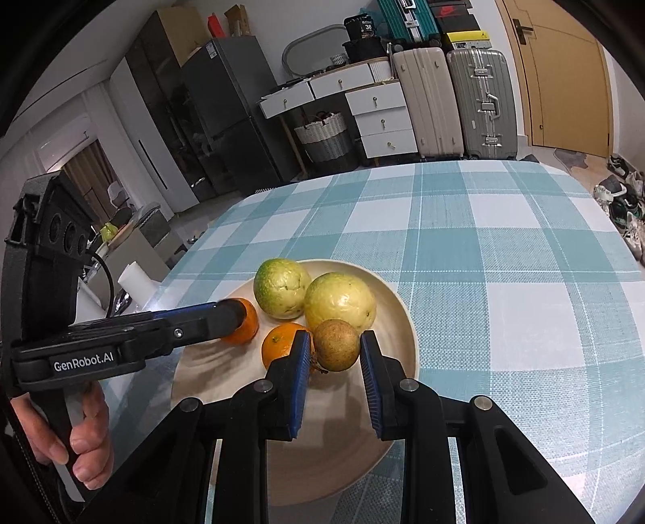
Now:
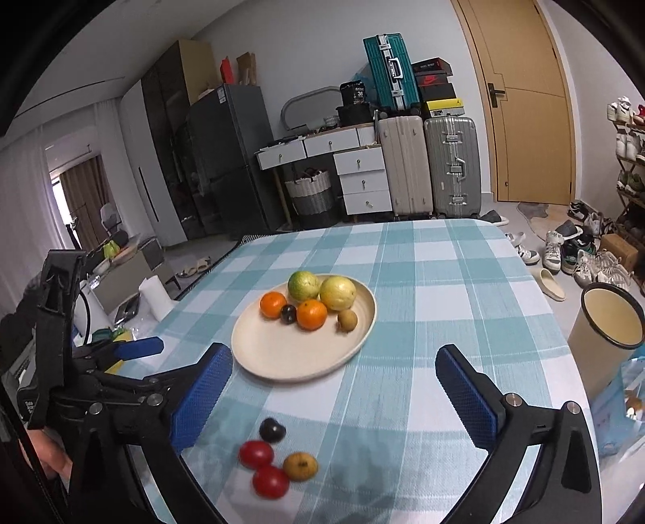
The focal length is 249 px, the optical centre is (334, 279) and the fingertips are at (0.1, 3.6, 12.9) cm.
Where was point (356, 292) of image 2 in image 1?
[375, 308]
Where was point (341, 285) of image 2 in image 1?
[342, 300]
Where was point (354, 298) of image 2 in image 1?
[373, 319]
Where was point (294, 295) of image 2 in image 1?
[263, 308]
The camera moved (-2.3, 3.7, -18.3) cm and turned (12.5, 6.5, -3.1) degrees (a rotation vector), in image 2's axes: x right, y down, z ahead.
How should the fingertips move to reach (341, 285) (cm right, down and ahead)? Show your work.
Match in image 1: (342, 300)
Lens distortion: small
Without the rotation = (342, 300) rotated by (-12.5, -6.5, 3.1) degrees = (311, 356)
Parallax in y = 356 - 285 = 71 px
Pixels from centre = 356 - 279 = 77 px
Depth = (focal length × move down - pixels from centre × move ahead) / parallax = (249 × 3.7 - 77 × (-18.3)) / 71 = (921.3 - (-1409.1)) / 71 = 2330.4 / 71 = 32.8 cm
Right of the camera = (x - centre x) × depth / focal length = (341 - 334) × 32.8 / 249 = 0.9 cm
Down from the camera = (y - centre y) × depth / focal length = (285 - 279) × 32.8 / 249 = 0.8 cm
Offset = (right, down, depth) - fingertips = (0.9, 0.8, 32.8) - (0.1, 3.6, 12.9) = (0.8, -2.8, 19.9) cm
Between the fingers? no
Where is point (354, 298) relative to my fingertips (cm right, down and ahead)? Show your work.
Match in image 1: (373, 319)
Lens distortion: small
Without the rotation = (373, 319) rotated by (-12.5, -6.5, 3.1) degrees = (342, 378)
Parallax in y = 378 - 298 = 80 px
Pixels from centre = 378 - 279 = 99 px
Depth = (focal length × move down - pixels from centre × move ahead) / parallax = (249 × 3.7 - 99 × (-18.3)) / 80 = (921.3 - (-1811.7)) / 80 = 2733 / 80 = 34.2 cm
Right of the camera = (x - centre x) × depth / focal length = (354 - 334) × 34.2 / 249 = 2.7 cm
Down from the camera = (y - centre y) × depth / focal length = (298 - 279) × 34.2 / 249 = 2.6 cm
Offset = (right, down, depth) - fingertips = (2.7, 2.6, 34.2) - (0.1, 3.6, 12.9) = (2.6, -1.0, 21.3) cm
Between the fingers? no
